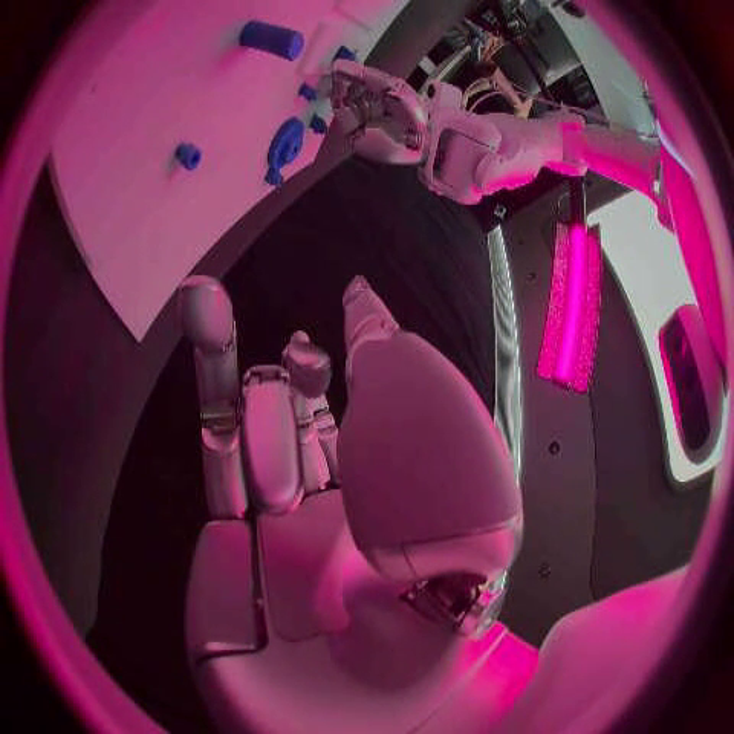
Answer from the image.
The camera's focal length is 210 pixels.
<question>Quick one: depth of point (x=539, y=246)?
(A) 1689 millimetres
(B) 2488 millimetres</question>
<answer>A</answer>
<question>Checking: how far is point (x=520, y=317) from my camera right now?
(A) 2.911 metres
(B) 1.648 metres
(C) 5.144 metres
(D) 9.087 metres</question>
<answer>B</answer>
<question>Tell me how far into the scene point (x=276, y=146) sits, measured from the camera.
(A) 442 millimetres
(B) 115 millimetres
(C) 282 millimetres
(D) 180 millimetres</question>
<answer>D</answer>
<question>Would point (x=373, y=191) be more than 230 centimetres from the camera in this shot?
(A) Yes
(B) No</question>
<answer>B</answer>
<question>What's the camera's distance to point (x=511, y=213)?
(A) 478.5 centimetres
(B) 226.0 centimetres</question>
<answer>B</answer>
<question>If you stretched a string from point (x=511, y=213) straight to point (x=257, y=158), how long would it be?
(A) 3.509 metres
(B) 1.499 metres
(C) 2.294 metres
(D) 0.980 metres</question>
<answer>A</answer>
